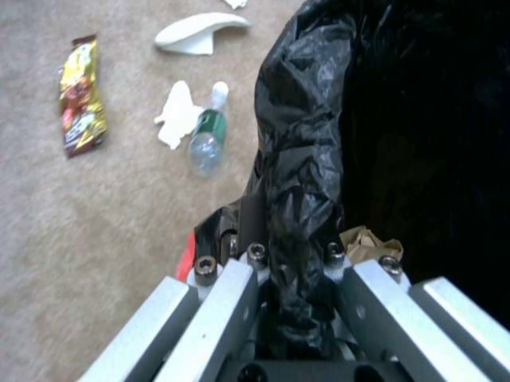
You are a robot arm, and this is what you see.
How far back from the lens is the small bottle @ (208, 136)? Around 44.4 centimetres
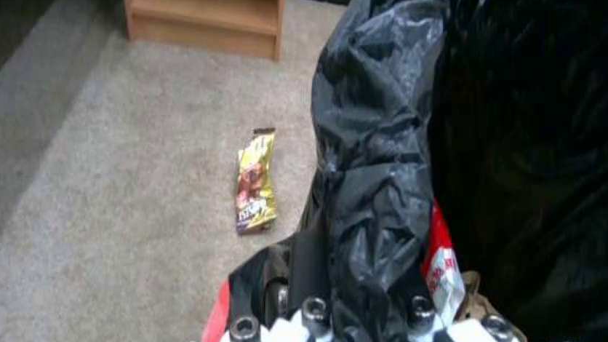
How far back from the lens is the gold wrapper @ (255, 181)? Around 67.9 centimetres
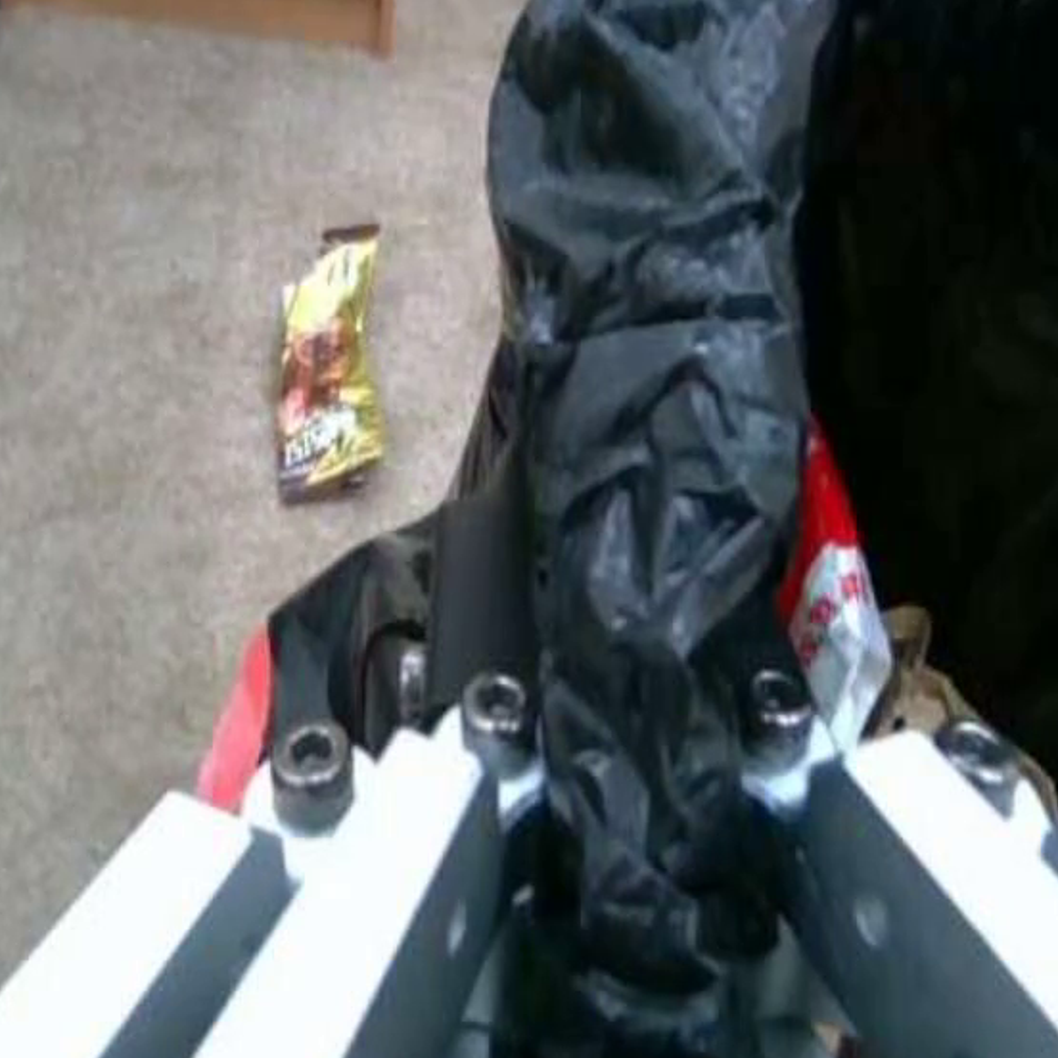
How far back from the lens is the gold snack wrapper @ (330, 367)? Around 68.2 centimetres
